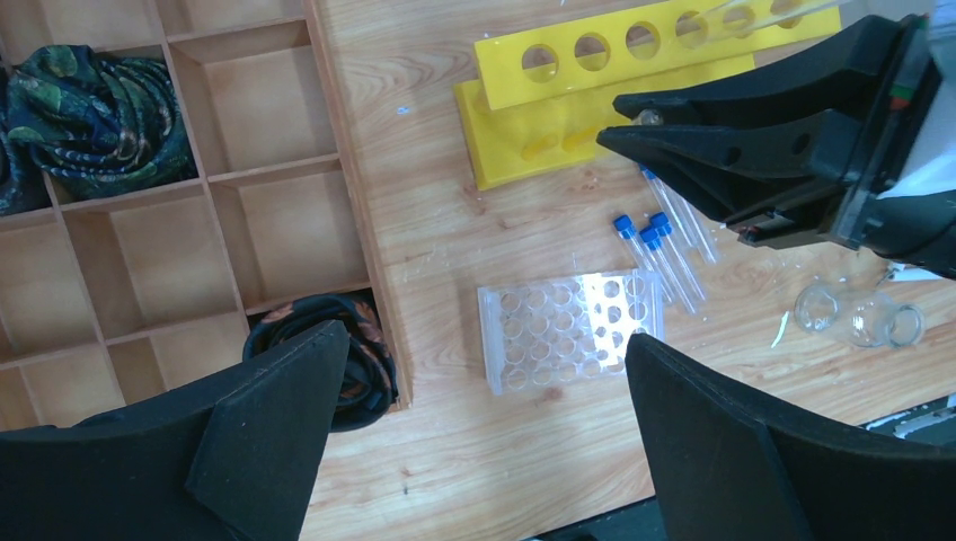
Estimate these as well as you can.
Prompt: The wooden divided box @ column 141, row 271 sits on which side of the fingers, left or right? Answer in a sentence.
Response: To line up with the wooden divided box @ column 141, row 271, the gripper must shift left.

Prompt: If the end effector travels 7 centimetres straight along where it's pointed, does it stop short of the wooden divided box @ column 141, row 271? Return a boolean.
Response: true

